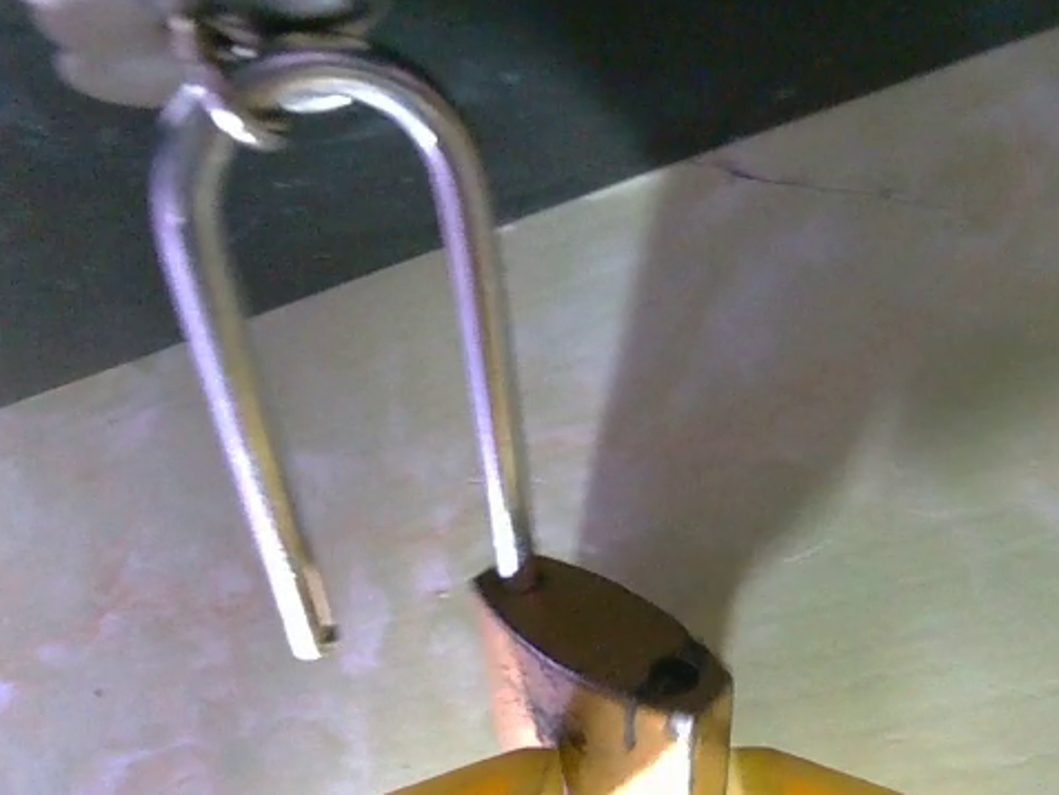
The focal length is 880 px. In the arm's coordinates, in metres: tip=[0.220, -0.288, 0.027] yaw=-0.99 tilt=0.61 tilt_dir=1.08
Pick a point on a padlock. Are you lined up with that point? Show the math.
Padlock: at (613, 700)
Where the gripper would land, going straight down: (642, 738)
Gap right in the image ≈ 0.003 m
Gap up in the image ≈ 0.008 m
Image right, in the arm's axes = (cos(yaw), sin(yaw)) = (cos(-0.99), sin(-0.99)) = (0.549, -0.836)
Image up, in the arm's axes = (-sin(yaw), cos(yaw)) = (0.836, 0.549)
Move = gap right × image right + gap up × image up = 0.003 × (0.549, -0.836) + 0.008 × (0.836, 0.549) = (0.008, 0.002) m
Goal = tip + move = (0.220, -0.288) + (0.008, 0.002) = (0.228, -0.286) m
Distance to move = √(0.008² + 0.002²) = 0.008 m
Lined up (within 0.02 m)? 0.008 < 0.02, so yes
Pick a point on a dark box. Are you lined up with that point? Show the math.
Dark box: at (855, 25)
Where the gripper would land, going straight down: (642, 738)
Gap right in the image ≈ 0.023 m
Gap up in the image ≈ 0.072 m
Image right, in the arm's axes = (cos(yaw), sin(yaw)) = (cos(-0.99), sin(-0.99)) = (0.549, -0.836)
Image up, in the arm's axes = (-sin(yaw), cos(yaw)) = (0.836, 0.549)
Move = gap right × image right + gap up × image up = 0.023 × (0.549, -0.836) + 0.072 × (0.836, 0.549) = (0.073, 0.020) m
Goal = tip + move = (0.220, -0.288) + (0.073, 0.020) = (0.293, -0.268) m
Distance to move = √(0.073² + 0.020²) = 0.076 m
Lined up (within 0.02 m)? 0.076 ≥ 0.02, so no
